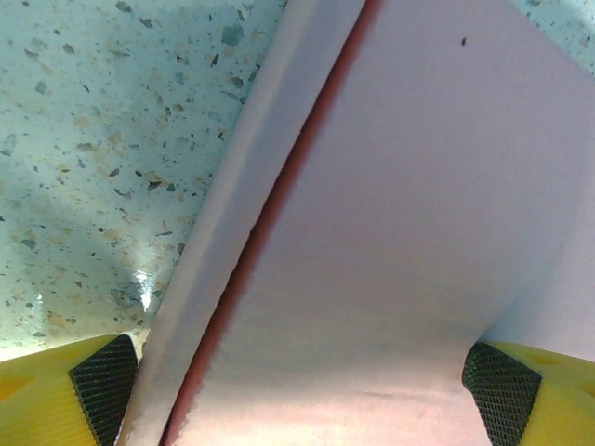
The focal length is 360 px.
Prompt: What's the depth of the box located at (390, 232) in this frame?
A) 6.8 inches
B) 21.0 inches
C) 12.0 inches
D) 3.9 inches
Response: D

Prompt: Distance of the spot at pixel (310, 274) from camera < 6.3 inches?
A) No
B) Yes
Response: B

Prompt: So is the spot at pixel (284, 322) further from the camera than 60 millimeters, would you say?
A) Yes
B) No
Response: A

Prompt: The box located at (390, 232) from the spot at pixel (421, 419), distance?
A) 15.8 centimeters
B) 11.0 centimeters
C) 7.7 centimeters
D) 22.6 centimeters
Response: C

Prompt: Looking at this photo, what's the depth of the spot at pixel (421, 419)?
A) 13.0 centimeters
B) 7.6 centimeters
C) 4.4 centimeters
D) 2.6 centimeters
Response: A

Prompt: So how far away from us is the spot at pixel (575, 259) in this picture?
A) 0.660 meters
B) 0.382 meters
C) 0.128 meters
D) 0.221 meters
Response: C

